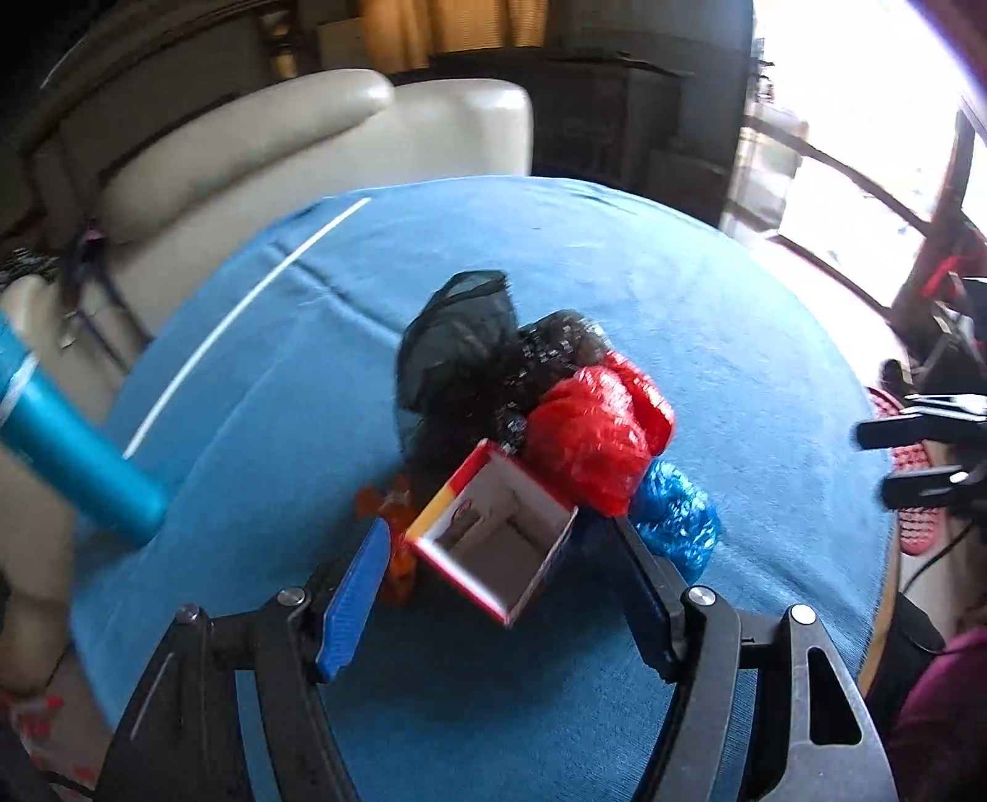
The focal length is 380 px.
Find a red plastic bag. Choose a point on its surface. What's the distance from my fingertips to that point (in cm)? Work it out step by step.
Where the fingertips would meet: pixel (492, 521), depth: about 13.1 cm
Red plastic bag: pixel (587, 443), depth: about 14.3 cm
Ahead = object depth - fingertip depth = 14.3 - 13.1 = 1.2 cm
Right of the fingertips: about 3.7 cm
Down from the fingertips: about -2.7 cm
Total distance = sqrt(ahead^2 + right^2 + down^2) = sqrt(1.2^2 + 3.7^2 + (-2.7)^2) = 4.7 cm
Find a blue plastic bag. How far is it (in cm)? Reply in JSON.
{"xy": [673, 516], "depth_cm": 15.0}
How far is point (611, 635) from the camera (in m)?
0.167
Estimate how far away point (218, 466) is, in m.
0.239
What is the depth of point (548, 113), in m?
1.549
